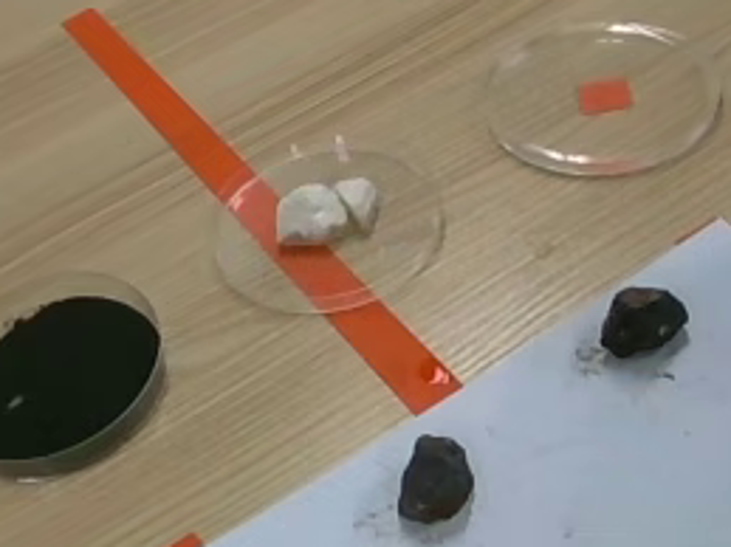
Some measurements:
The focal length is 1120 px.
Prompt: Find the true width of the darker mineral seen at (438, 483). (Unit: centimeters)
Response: 2.1 cm

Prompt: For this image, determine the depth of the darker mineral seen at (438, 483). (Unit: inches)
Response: 13.0 in

